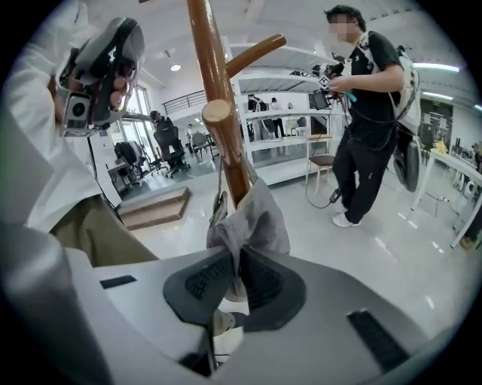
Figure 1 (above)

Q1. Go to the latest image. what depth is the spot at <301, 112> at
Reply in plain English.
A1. From the lens, the spot at <301, 112> is about 1.21 m away.

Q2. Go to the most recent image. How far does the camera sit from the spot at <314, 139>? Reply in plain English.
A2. The spot at <314, 139> lies at roughly 1.37 m from the camera.

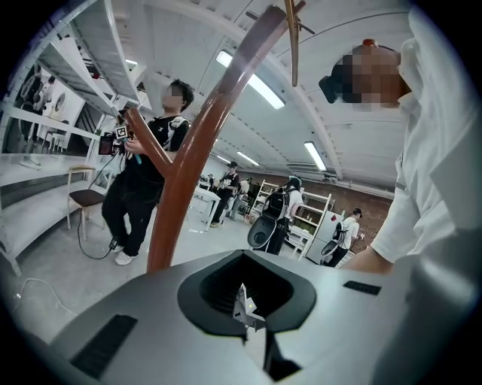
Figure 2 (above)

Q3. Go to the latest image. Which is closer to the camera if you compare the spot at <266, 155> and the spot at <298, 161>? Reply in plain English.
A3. Looking at the spot at <266, 155> and the spot at <298, 161>, what sits nearer the lens is the spot at <298, 161>.

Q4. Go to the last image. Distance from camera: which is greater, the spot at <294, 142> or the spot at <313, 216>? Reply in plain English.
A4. Of the spot at <294, 142> and the spot at <313, 216>, the one with the larger depth is the spot at <313, 216>.

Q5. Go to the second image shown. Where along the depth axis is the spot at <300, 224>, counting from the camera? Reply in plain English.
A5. The spot at <300, 224> is at a depth of 3.61 m.

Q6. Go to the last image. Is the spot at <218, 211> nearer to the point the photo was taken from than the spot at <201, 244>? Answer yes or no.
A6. no

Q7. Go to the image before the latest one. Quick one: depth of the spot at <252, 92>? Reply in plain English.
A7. Relative to the camera, the spot at <252, 92> sits at a depth of 1.47 m.

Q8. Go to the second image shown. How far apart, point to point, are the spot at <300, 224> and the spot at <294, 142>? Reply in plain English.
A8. As the crow flies, the spot at <300, 224> to the spot at <294, 142> is 2.67 m.

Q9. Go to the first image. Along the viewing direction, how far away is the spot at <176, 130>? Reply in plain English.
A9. The spot at <176, 130> lies at roughly 2.13 m from the camera.

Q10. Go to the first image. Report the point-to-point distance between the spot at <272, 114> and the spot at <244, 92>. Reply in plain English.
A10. Between the spot at <272, 114> and the spot at <244, 92>, the distance is 0.71 m.

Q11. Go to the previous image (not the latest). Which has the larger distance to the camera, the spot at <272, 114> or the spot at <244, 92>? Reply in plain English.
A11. Of the spot at <272, 114> and the spot at <244, 92>, the more distant from the viewpoint is the spot at <244, 92>.

